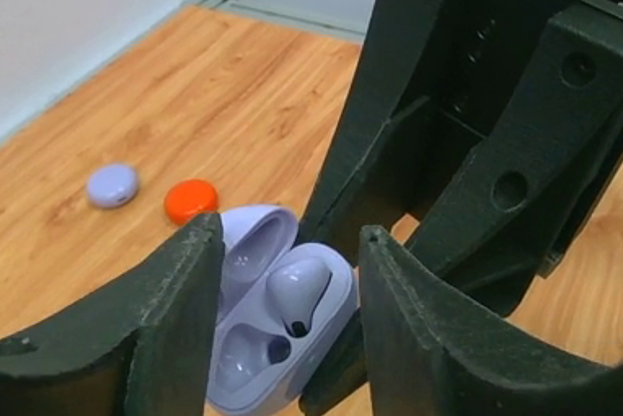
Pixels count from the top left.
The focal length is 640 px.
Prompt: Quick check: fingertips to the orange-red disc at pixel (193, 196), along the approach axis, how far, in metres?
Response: about 0.26 metres

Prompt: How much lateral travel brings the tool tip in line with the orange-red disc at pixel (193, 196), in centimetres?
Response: left 9 centimetres

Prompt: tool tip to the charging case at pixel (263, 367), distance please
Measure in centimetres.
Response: about 3 centimetres

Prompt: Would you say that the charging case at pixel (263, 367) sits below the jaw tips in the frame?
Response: yes

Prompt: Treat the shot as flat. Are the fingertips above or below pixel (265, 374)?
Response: above

